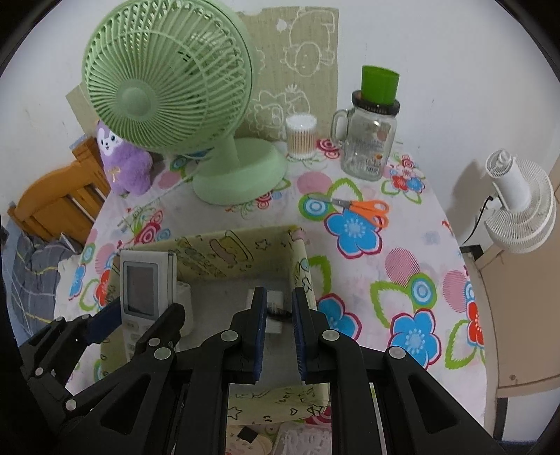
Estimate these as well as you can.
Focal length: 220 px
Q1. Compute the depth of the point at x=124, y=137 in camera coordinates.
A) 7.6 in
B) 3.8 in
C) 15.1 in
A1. A)

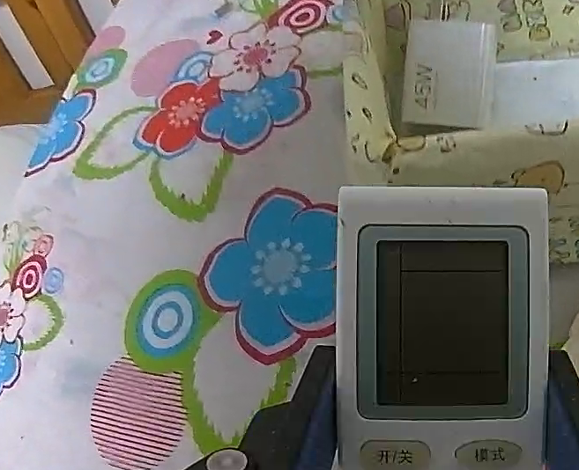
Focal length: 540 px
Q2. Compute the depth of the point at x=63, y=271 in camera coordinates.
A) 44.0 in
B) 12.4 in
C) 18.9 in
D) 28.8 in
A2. B)

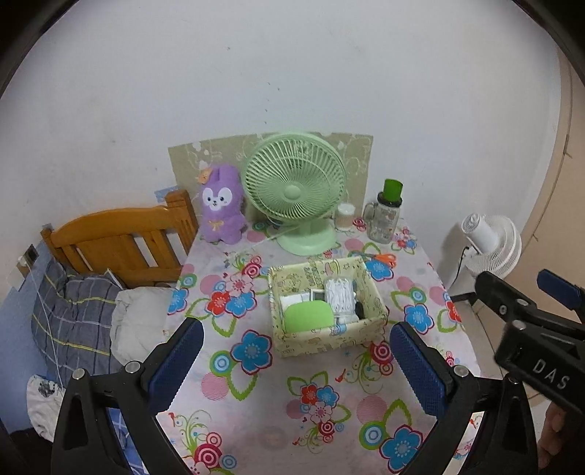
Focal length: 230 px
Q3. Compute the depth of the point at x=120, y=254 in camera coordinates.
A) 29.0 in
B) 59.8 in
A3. A)

